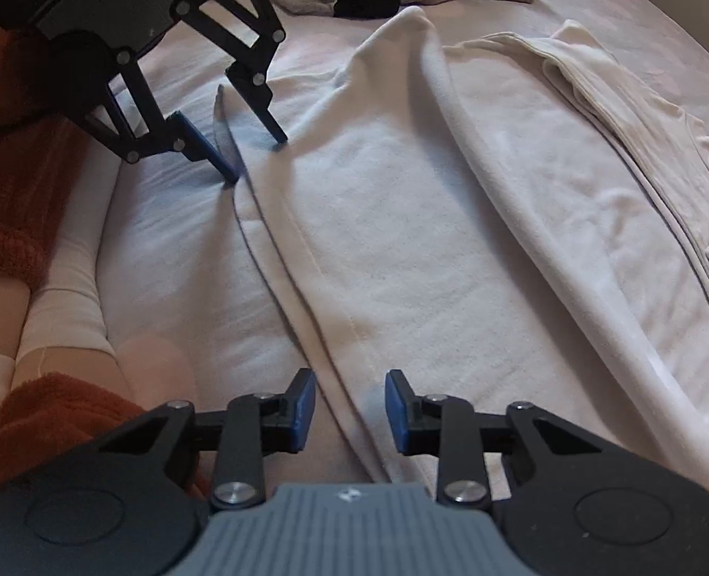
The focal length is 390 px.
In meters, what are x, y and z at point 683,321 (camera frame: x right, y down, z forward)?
(0.242, 0.025, 0.211)

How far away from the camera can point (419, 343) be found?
19.1 centimetres

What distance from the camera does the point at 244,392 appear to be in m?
0.185

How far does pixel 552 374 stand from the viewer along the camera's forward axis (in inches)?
7.43

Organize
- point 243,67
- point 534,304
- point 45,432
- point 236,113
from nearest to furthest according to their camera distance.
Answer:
1. point 45,432
2. point 243,67
3. point 534,304
4. point 236,113

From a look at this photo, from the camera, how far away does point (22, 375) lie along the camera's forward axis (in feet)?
0.432

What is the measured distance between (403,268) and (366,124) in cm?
11.0

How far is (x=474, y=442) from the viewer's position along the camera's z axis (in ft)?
0.245

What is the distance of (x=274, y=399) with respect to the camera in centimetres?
9.8

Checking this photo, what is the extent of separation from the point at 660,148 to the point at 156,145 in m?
0.422

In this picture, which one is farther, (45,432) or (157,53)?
(157,53)

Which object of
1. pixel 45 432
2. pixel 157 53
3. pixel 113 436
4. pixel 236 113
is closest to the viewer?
pixel 113 436

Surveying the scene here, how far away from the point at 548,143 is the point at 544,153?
0.049ft

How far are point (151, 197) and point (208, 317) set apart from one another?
9.5 centimetres

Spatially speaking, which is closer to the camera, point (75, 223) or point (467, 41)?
point (75, 223)

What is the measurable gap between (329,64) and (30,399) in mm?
307

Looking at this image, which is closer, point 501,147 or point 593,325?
point 593,325

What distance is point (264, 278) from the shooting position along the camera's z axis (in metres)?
0.205

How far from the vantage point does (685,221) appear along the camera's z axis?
0.241m

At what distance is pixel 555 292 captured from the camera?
19.8 cm

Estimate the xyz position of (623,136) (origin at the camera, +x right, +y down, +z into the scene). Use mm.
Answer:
(237, -133, 264)

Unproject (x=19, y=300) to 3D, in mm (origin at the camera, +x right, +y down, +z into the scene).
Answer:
(-174, 7, 147)
